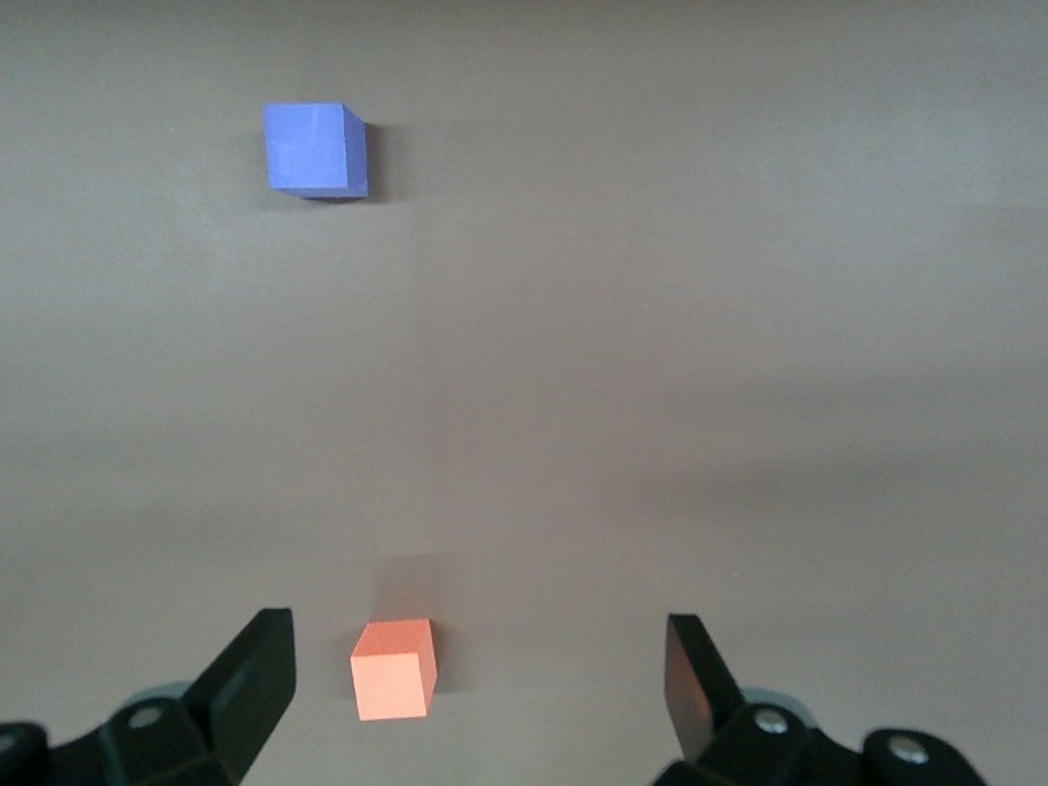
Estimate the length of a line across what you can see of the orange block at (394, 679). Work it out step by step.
True size ~ 8.4 cm
Edges: (390, 620), (397, 717)
Size in pixels = sqrt((397 - 390)**2 + (717 - 620)**2) = 97 px
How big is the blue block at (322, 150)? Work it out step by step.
True size ~ 7.4 cm
Edges: (267, 150), (365, 150)
Size in pixels = 365 - 267 = 98 px
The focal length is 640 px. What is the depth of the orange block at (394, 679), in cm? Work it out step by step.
Depth = focal length * true size / size in pixels = 640 * 8.4 / 97 = 55.4 cm
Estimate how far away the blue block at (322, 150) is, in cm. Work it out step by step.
Depth = focal length * true size / size in pixels = 640 * 7.4 / 98 = 48.3 cm
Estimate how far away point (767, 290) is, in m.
0.547
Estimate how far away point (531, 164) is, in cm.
52.8
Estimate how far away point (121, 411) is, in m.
0.570
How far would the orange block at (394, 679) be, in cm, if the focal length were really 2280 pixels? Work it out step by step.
Depth = focal length * true size / size in pixels = 2280 * 8.4 / 97 = 197.4 cm
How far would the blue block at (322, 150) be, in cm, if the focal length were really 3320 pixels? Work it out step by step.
Depth = focal length * true size / size in pixels = 3320 * 7.4 / 98 = 250.7 cm
